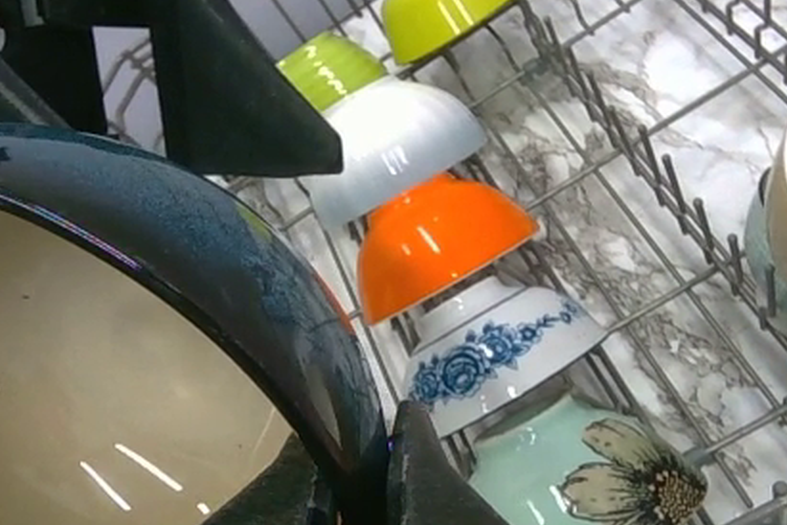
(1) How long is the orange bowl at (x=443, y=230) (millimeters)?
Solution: ~96mm
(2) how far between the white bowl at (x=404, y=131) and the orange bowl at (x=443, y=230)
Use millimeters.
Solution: ~71mm
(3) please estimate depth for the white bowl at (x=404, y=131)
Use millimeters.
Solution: ~436mm
